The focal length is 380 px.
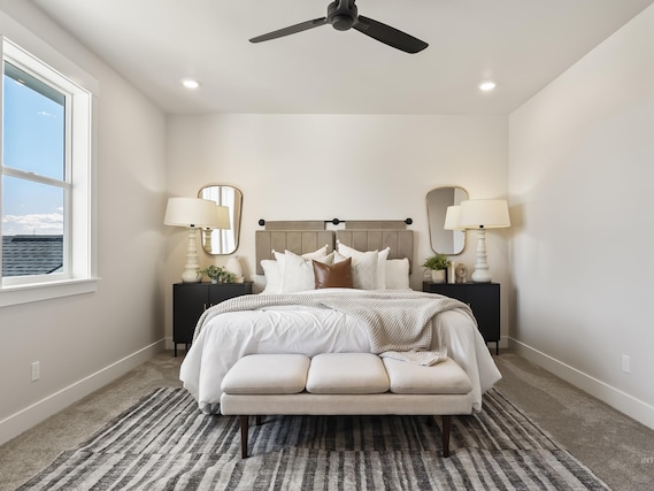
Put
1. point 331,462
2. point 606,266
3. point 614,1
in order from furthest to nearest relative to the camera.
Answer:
point 606,266 > point 614,1 > point 331,462

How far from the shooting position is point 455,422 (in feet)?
7.92

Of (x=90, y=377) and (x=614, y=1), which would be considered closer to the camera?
(x=614, y=1)

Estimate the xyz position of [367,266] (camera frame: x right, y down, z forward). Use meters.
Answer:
(0.40, 0.20, 3.71)

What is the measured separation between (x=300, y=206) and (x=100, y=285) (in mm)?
2157

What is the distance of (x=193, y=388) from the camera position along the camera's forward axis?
2.54 meters

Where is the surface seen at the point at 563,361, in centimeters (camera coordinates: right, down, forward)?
(212, 104, 330)

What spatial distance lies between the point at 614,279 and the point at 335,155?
2.98m

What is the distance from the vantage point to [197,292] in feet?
13.2

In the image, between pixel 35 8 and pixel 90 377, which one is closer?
pixel 35 8

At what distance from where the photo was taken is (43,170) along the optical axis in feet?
9.11

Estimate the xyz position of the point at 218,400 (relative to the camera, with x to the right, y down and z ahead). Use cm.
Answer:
(-68, 98, 241)

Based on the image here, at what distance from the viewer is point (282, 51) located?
302 centimetres

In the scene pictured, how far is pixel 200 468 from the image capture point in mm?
1949

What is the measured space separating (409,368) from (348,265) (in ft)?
5.28

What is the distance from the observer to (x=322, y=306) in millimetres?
2626

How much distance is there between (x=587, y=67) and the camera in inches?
118

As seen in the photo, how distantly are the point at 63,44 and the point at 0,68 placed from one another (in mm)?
700

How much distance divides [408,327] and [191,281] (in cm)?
261

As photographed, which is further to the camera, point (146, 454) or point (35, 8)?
point (35, 8)

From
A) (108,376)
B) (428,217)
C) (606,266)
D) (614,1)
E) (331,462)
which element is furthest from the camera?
(428,217)

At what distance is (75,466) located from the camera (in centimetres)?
200

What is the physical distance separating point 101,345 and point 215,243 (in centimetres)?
162
